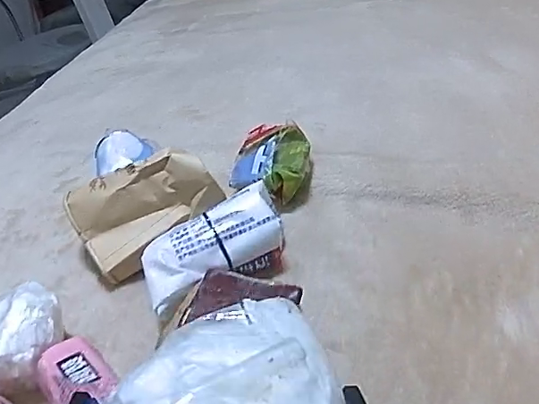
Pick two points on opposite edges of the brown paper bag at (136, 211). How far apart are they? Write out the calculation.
Actual size ≈ 8.2 cm
Endpoints: (84, 243), (206, 171)
Size in pixels = √((206 − 84)² + (243 − 171)²) = 142 px
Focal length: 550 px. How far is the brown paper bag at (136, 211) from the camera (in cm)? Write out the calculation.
Distance from the camera = focal length × actual size / size in pixels = 550 × 8.2 / 142 = 31.8 cm
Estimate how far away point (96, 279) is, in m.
0.32
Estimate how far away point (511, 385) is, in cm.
19.2
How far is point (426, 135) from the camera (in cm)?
34.3
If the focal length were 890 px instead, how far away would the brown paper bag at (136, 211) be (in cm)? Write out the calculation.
Distance from the camera = focal length × actual size / size in pixels = 890 × 8.2 / 142 = 51.4 cm
